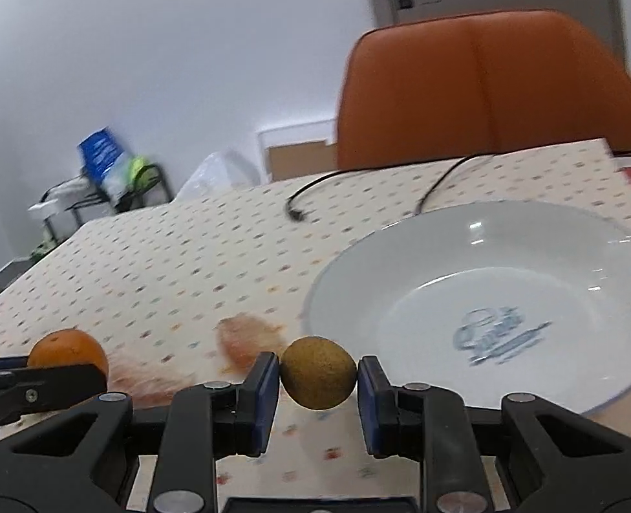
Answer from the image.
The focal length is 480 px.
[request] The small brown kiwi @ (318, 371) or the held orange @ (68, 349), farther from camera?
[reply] the held orange
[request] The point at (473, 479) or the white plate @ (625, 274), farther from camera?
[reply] the white plate @ (625, 274)
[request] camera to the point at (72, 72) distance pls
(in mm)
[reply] around 1855 mm
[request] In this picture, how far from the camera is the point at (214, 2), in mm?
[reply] around 1603 mm
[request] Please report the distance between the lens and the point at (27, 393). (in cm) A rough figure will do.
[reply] around 15 cm
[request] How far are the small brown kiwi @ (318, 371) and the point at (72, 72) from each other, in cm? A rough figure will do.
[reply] around 221 cm
